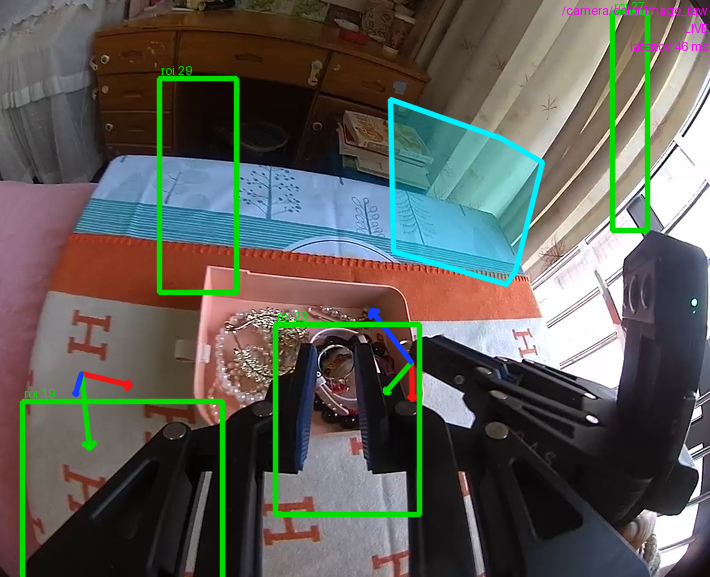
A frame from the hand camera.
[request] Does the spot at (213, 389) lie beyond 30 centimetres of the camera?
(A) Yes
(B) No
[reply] (B)
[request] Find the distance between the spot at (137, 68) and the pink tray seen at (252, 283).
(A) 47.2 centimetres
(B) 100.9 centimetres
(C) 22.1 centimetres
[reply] (B)
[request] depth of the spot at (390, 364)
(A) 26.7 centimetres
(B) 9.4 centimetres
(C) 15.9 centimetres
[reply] (A)
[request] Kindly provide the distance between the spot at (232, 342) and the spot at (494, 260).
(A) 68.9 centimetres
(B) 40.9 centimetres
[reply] (B)
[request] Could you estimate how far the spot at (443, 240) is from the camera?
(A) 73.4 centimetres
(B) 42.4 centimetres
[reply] (B)
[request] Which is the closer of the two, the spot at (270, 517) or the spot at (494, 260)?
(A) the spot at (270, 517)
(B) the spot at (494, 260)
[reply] (A)
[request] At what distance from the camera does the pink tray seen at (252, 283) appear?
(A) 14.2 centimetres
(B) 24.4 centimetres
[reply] (B)
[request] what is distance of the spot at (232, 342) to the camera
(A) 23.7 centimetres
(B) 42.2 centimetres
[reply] (A)
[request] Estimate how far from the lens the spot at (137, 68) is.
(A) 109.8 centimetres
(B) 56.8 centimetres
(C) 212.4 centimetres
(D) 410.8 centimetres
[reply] (B)
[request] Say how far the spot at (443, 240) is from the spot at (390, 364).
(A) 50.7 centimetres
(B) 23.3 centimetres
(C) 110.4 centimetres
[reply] (B)
